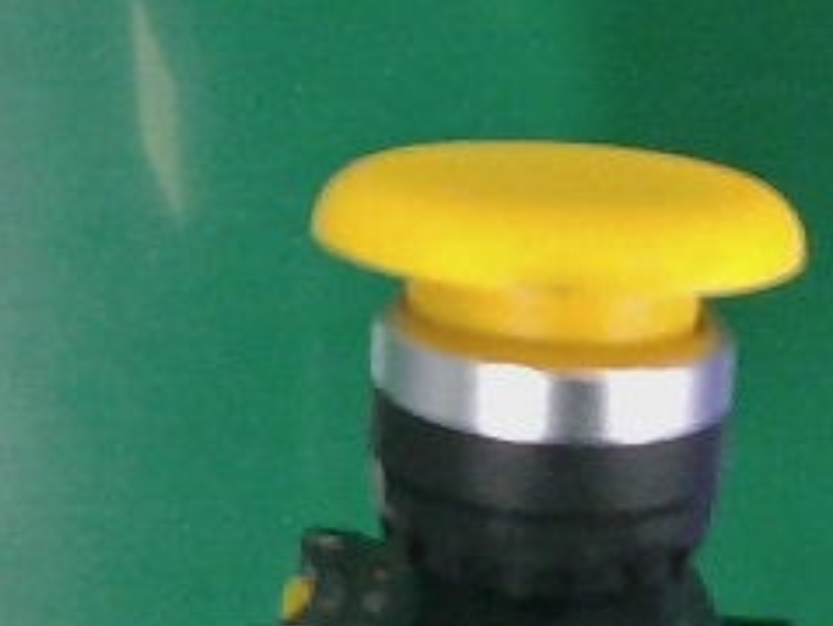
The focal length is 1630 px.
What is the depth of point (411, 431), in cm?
14.3
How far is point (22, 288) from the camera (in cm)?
24.4
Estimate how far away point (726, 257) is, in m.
0.138
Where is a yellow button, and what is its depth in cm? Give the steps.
Pixel: (551, 243)
Edges: (316, 234), (802, 257)
Apparent span = sqrt((802 - 316)**2 + (257 - 234)**2) = 487 px
True span ~ 4.4 cm
Distance from the camera = focal length * true span / apparent span = 1630 * 4.4 / 487 = 14.7 cm
